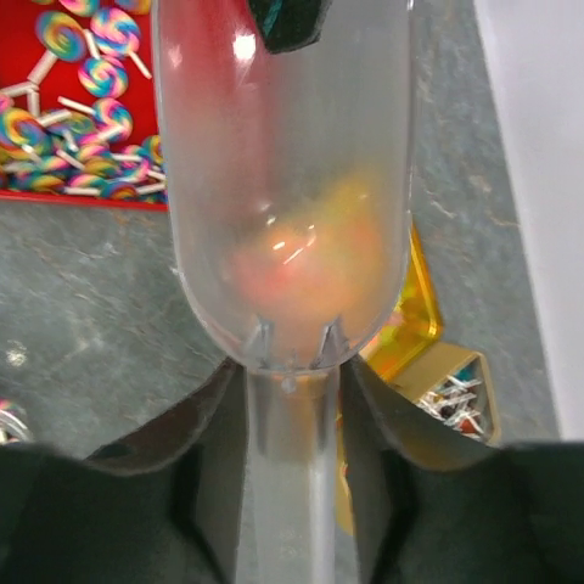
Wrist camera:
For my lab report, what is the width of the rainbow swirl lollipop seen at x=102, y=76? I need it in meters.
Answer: ~0.028 m.
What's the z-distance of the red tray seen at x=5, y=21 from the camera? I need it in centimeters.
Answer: ~25.9 cm.
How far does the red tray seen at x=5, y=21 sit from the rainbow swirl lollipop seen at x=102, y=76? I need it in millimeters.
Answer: ~53 mm.
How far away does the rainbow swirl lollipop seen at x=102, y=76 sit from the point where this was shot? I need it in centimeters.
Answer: ~28.6 cm.
